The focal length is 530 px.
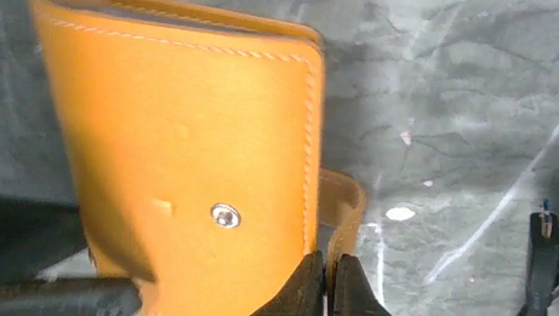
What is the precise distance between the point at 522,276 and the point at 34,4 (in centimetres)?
16.2

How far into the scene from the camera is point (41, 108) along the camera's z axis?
17.7 centimetres

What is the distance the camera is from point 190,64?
121 millimetres

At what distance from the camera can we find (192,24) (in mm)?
120

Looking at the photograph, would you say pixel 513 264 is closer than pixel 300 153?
No

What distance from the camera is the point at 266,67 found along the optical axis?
11.6cm

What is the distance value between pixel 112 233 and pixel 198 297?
3.2 cm

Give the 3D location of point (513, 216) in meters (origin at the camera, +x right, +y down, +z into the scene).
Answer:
(0.074, 0.018, 0.157)

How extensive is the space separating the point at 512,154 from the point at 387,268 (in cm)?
6.1

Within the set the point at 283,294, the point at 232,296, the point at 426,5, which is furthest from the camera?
the point at 232,296

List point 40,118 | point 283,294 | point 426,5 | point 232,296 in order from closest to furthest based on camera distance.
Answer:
point 283,294 → point 426,5 → point 232,296 → point 40,118

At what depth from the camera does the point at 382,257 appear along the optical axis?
179 mm

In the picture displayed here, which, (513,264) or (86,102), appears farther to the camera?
(513,264)

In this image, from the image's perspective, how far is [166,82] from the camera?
0.126 meters

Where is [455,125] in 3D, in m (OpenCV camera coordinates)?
(0.050, -0.009, 0.145)

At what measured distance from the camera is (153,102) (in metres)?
0.130

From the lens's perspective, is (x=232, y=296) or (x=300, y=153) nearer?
(x=300, y=153)

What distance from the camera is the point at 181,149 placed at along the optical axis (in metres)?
0.136

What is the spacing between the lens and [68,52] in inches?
5.14

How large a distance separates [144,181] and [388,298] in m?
0.099

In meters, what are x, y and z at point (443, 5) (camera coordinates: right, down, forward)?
(0.041, -0.038, 0.129)

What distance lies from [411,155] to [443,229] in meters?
0.030
